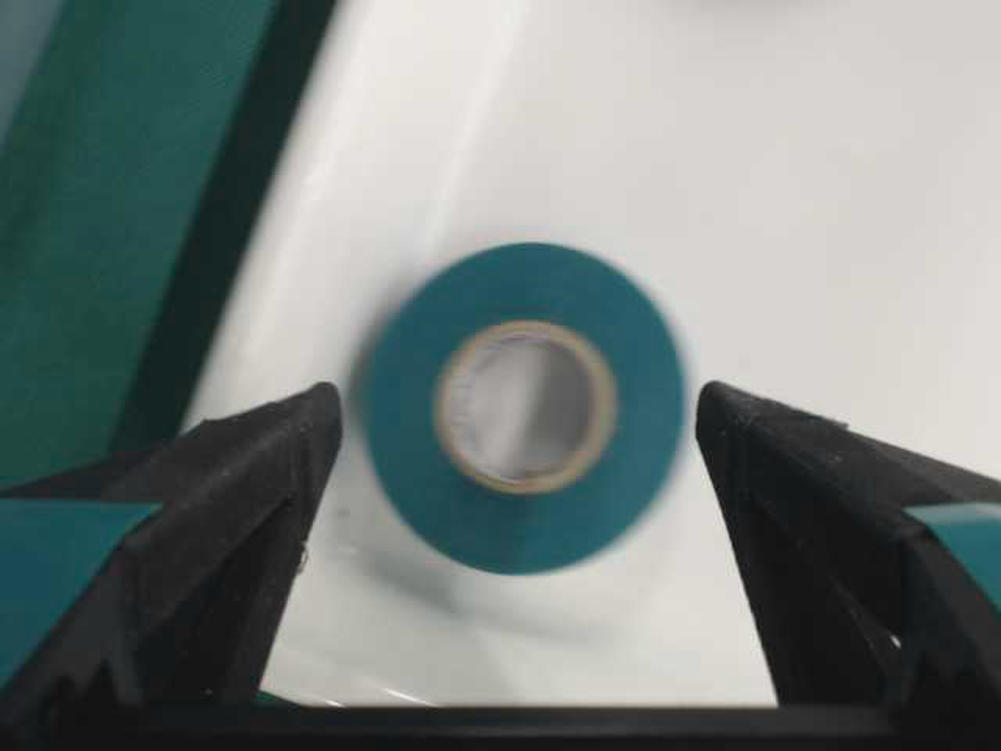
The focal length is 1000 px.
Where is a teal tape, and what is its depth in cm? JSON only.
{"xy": [502, 532], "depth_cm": 20.7}
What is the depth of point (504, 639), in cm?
22.2
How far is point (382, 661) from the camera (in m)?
0.226
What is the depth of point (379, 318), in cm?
22.7
